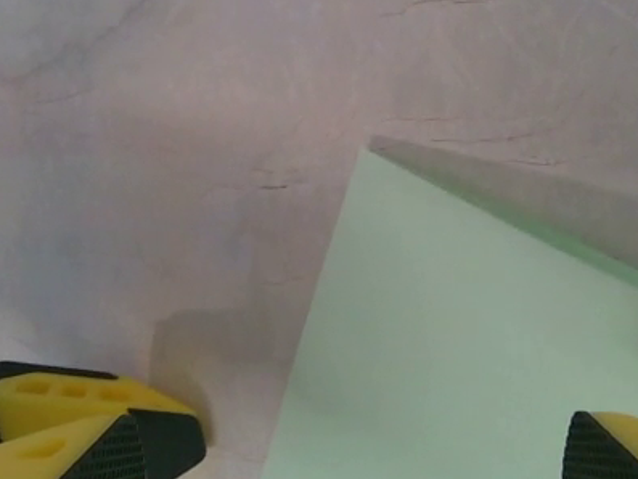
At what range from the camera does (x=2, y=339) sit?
27.2cm

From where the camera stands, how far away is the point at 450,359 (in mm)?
149

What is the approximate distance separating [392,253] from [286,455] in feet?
0.23

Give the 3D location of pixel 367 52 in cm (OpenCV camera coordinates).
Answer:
(1.2, -4.6, 15.2)

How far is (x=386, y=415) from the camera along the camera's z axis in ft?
0.53

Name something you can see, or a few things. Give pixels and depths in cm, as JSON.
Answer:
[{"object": "sheet", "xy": [479, 383], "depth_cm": 14.5}]

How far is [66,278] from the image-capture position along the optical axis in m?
0.24

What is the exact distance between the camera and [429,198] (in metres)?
0.15

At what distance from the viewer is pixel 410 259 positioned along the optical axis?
15.2 cm

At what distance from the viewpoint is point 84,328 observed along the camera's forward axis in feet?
0.78

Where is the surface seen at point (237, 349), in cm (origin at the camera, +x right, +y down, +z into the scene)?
(-2.4, 3.3, 19.1)

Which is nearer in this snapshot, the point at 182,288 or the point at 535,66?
the point at 535,66

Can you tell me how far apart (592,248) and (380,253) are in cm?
5.1

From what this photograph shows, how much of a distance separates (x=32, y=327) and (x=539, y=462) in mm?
201

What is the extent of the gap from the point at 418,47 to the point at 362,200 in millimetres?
39

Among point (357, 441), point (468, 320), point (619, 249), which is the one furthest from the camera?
point (357, 441)

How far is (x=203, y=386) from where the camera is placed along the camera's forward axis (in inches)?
7.92

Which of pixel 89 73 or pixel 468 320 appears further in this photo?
pixel 89 73
